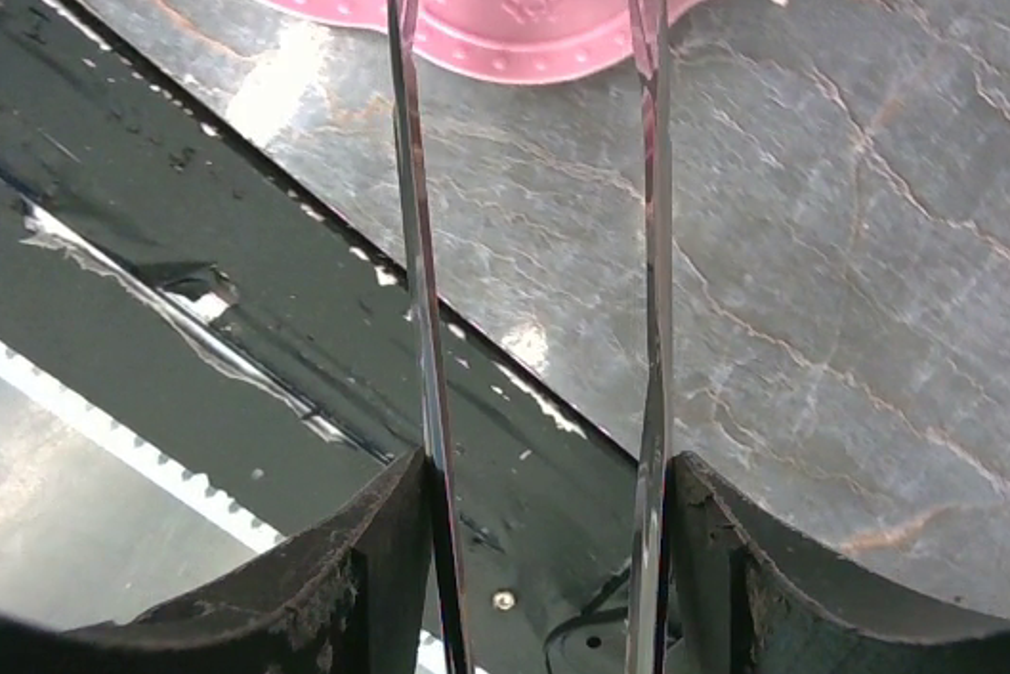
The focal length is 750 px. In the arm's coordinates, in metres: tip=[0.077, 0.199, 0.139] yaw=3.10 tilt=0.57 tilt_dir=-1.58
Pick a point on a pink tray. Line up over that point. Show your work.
Pink tray: at (522, 4)
Where the gripper would land: (558, 318)
Gap right in the picture ≈ -0.010 m
Gap up in the picture ≈ 0.103 m
Picture right, in the arm's axes = (cos(yaw), sin(yaw)) = (cos(3.10), sin(3.10)) = (-0.999, 0.042)
Picture up, in the arm's axes = (-sin(yaw), cos(yaw)) = (-0.042, -0.999)
Move = gap right · picture right + gap up · picture up = -0.010 · (-0.999, 0.042) + 0.103 · (-0.042, -0.999) = (0.006, -0.103) m
New position = tip + move = (0.077, 0.199) + (0.006, -0.103) = (0.083, 0.096) m
Length of the move = √(0.006² + (-0.103)²) = 0.103 m
Lined up before moving (within 0.02 m)? 0.103 ≥ 0.02, so no
